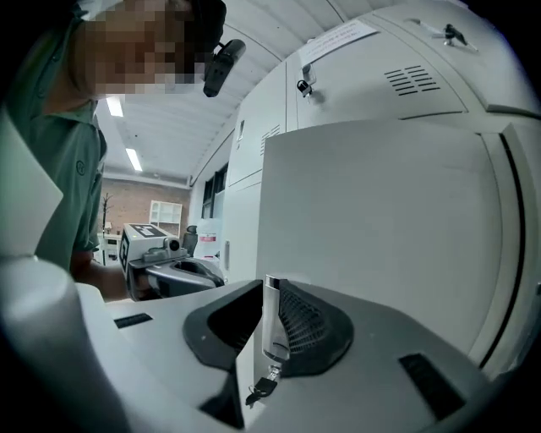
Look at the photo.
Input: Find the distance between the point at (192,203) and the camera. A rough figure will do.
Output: Its depth is about 12 ft.
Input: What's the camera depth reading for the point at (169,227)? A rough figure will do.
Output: Close to 11 ft.
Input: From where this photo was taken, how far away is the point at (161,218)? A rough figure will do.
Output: Approximately 11 ft.
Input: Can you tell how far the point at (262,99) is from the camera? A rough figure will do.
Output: It's 1 ft away.
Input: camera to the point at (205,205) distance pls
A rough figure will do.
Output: Depth: 11 ft.
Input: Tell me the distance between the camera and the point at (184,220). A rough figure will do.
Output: 13 ft.
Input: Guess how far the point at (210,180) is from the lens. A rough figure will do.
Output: It's roughly 12 ft from the lens.
